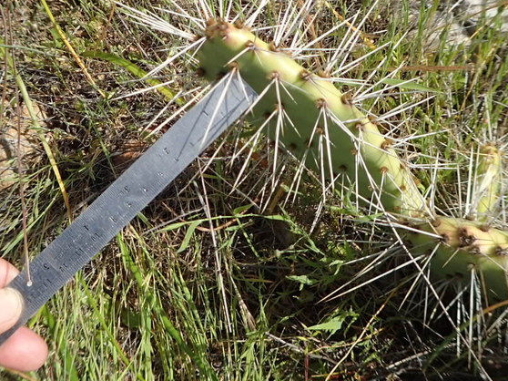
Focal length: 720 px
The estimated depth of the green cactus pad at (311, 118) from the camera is 27.6 centimeters.
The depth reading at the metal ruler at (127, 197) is 30.7 centimeters.
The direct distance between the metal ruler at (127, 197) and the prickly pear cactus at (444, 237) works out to 13.0 centimeters.
